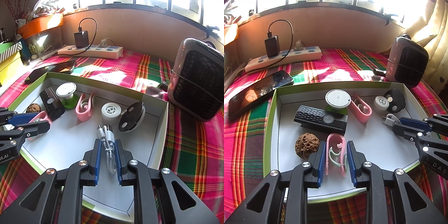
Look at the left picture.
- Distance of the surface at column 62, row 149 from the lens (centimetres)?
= 12.2
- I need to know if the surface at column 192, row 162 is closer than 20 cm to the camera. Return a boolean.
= True
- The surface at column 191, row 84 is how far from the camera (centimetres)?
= 12.9
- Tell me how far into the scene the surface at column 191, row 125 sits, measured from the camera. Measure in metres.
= 0.152
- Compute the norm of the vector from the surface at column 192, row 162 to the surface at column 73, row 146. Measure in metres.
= 0.175
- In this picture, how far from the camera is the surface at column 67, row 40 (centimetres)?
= 46.1
